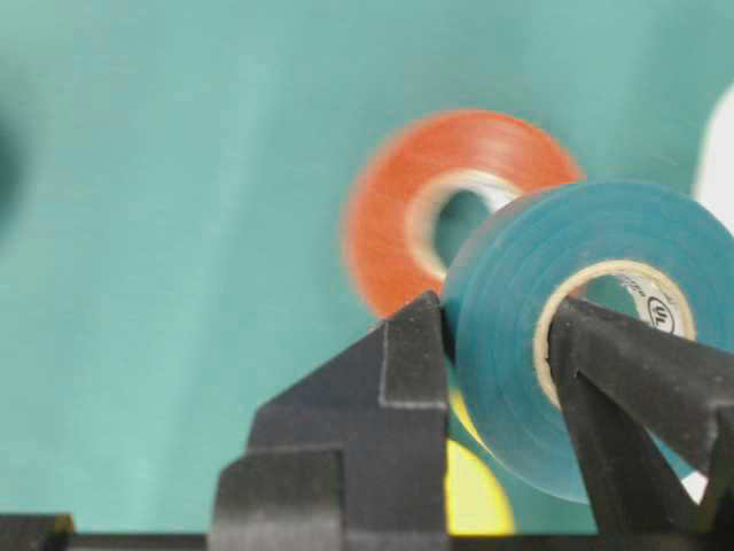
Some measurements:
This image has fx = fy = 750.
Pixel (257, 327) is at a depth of 9.3 in.
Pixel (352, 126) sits 9.6 in from the camera.
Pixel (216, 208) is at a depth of 9.3 in.
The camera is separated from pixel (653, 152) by 10.1 in.
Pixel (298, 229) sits 9.4 in from the camera.
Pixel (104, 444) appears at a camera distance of 9.0 in.
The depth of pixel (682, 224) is 6.0 in.
